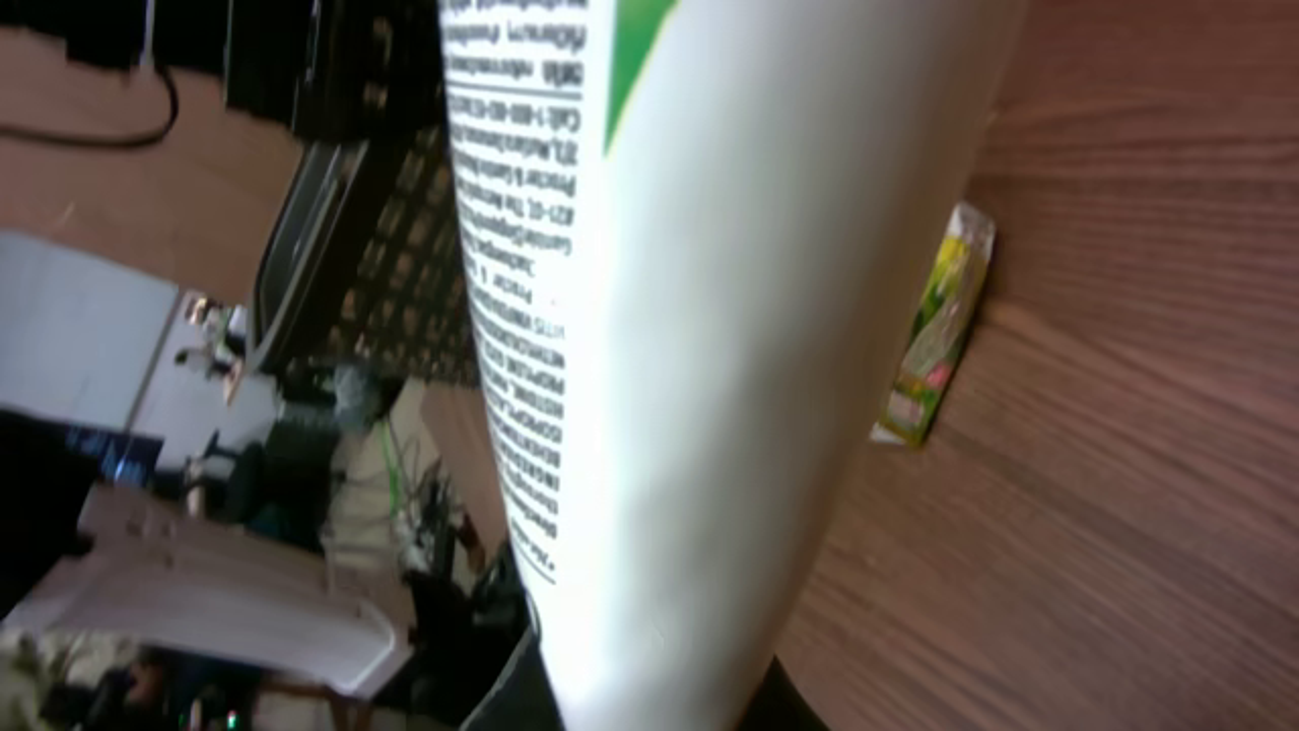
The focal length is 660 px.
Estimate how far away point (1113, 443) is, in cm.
30.3
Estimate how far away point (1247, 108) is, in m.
0.303
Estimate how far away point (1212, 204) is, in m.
0.301
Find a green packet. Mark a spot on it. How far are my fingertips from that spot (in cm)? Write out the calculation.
Where the fingertips would meet: at (641, 604), depth ≈ 9.5 cm
Green packet: at (959, 275), depth ≈ 33.8 cm
Ahead = object depth − fingertip depth = 33.8 − 9.5 = 24.3 cm
Right of the fingertips ≈ 16.3 cm
Down from the fingertips ≈ -8.0 cm
Total distance = √(ahead² + right² + down²) = √(24.3² + 16.3² + (-8.0)²) = 30.3 cm
